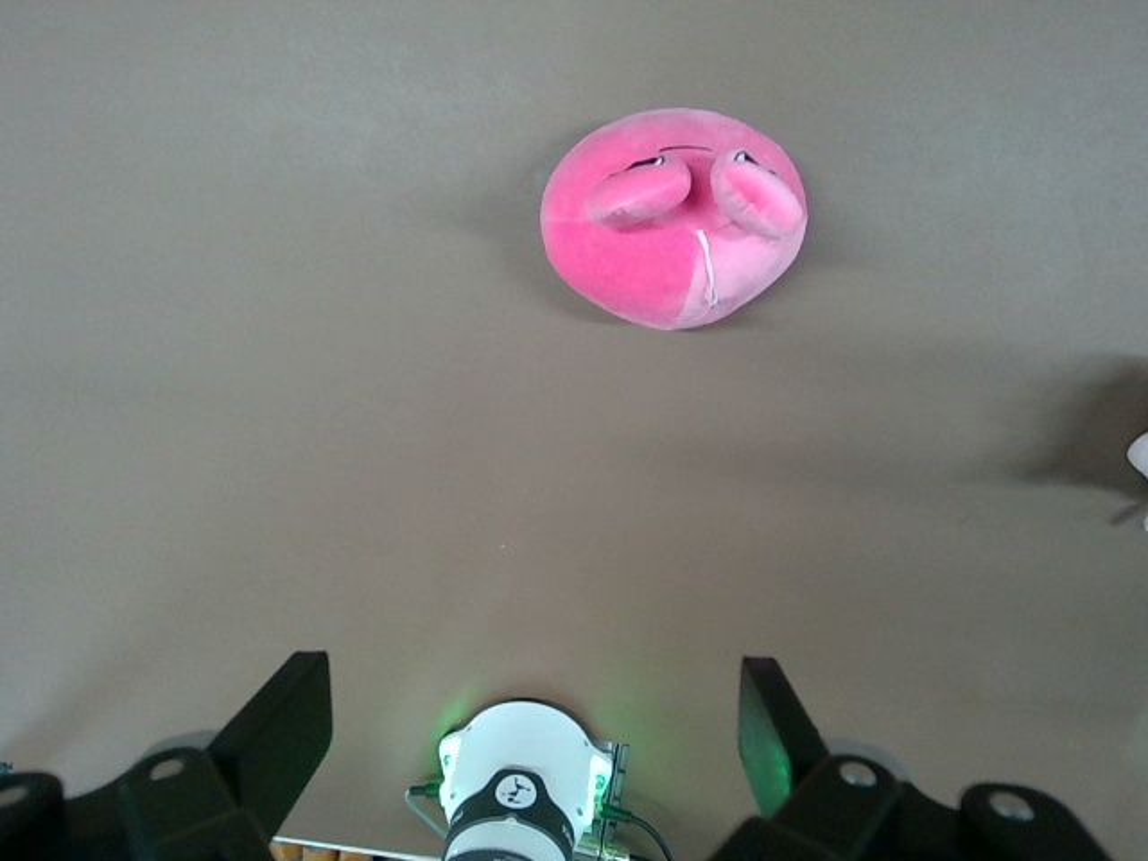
- I want to know how far the pink toy is from the camera.
- 41.6 cm
- How broad is the pink toy?
- 16.9 cm
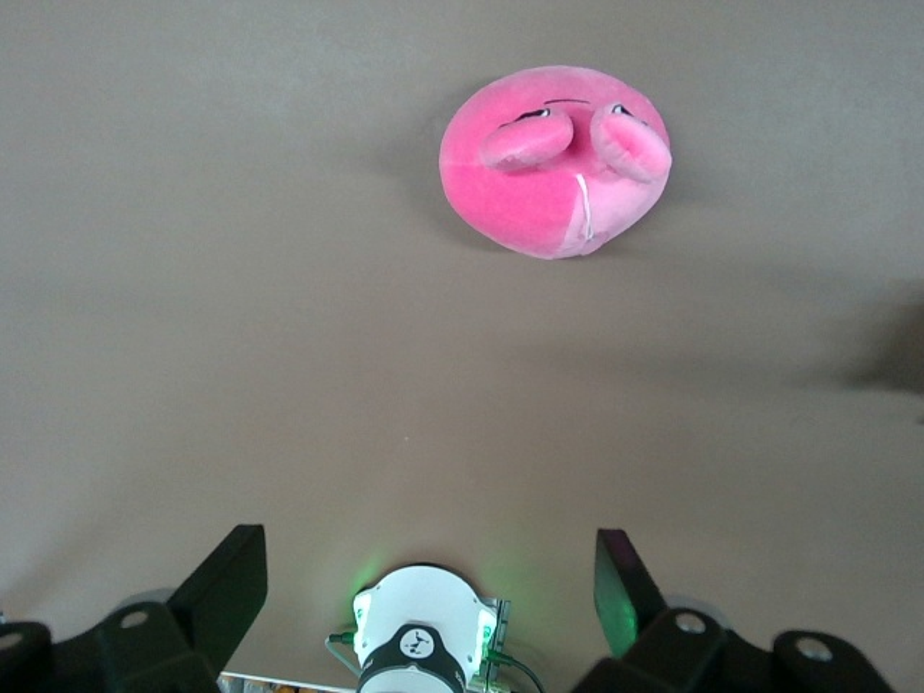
- I want to know how far the ear at pixel (524, 143) is from the camera.
- 34.7 cm
- How broad is the ear at pixel (524, 143)?
- 3.0 cm
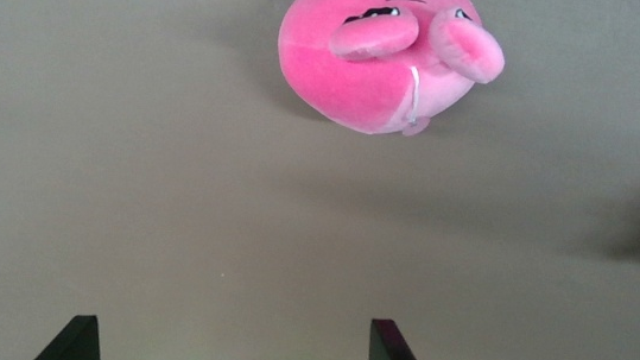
- I want to know how far the pink toy is from the camera.
- 31.1 cm
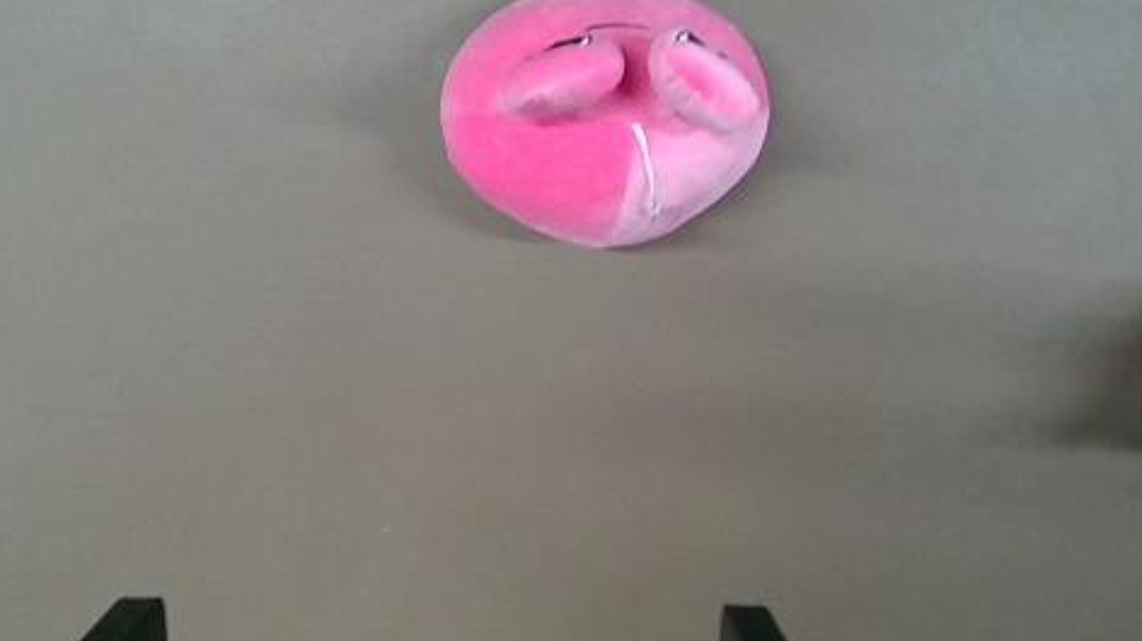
- I want to know how far the ear at pixel (702, 88) is from the camera.
- 43.2 cm
